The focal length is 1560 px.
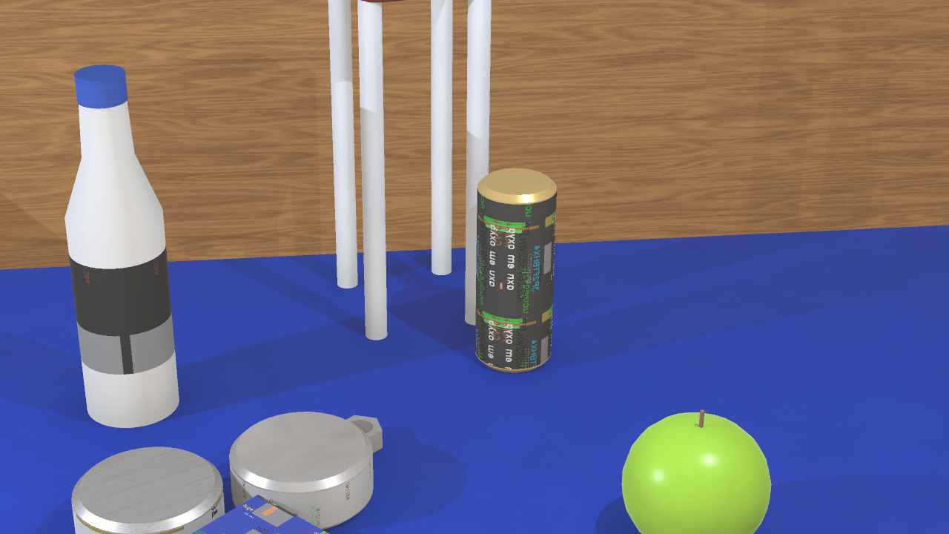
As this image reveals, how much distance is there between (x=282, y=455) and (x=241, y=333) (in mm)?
221

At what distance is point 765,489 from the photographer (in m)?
0.87

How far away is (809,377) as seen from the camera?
1.07m

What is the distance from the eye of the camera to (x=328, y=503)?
90.0 cm

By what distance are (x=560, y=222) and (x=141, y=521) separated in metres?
0.67

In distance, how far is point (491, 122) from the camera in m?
1.39

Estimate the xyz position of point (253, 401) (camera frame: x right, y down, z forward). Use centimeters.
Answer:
(-14.7, 9.0, 103.9)

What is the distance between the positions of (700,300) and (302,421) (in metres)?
0.36

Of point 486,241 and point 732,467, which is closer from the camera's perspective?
point 732,467

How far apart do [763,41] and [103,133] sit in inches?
26.49

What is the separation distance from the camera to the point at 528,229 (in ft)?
3.36

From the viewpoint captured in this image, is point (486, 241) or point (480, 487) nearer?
point (480, 487)

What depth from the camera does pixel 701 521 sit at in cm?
85.0

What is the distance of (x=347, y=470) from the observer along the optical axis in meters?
0.91

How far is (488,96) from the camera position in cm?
106.3

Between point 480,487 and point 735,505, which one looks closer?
point 735,505

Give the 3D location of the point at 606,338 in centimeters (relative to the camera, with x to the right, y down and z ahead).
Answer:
(9.5, 5.1, 112.1)

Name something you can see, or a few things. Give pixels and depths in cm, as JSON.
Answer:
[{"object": "can", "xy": [305, 466], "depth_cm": 90.8}]
